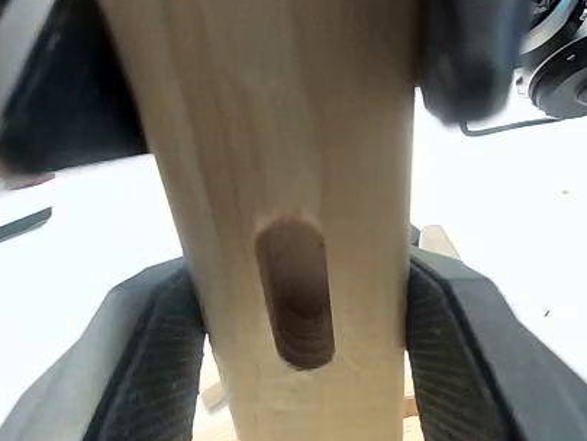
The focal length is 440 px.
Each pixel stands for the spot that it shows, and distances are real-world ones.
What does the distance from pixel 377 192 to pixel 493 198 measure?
40.2 centimetres

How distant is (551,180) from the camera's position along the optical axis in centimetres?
42.4

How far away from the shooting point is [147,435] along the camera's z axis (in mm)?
64

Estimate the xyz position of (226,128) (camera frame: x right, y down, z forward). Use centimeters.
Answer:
(-1.0, -1.3, 6.4)

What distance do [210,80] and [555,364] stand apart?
0.198 feet

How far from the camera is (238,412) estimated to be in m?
0.095

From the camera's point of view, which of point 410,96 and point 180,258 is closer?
point 410,96

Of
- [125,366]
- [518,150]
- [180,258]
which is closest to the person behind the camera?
[125,366]

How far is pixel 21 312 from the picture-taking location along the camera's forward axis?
515mm

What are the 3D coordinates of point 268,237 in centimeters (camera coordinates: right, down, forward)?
(-0.4, 0.3, 7.2)

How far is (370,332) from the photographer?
8.3cm

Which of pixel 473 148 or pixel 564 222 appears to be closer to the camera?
pixel 564 222

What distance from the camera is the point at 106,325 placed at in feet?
0.225

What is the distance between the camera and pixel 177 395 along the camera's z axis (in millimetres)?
76

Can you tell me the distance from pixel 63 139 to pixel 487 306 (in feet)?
0.223

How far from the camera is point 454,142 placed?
52.2cm

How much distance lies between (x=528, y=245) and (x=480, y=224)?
0.157 feet

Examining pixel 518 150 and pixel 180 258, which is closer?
pixel 180 258

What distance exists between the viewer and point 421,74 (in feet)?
0.201

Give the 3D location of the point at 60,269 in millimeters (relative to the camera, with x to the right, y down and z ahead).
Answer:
(-302, 63, 567)

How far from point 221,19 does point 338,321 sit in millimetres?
53

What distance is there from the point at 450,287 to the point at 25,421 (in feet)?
0.209

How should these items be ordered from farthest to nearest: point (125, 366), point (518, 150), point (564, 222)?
point (518, 150), point (564, 222), point (125, 366)
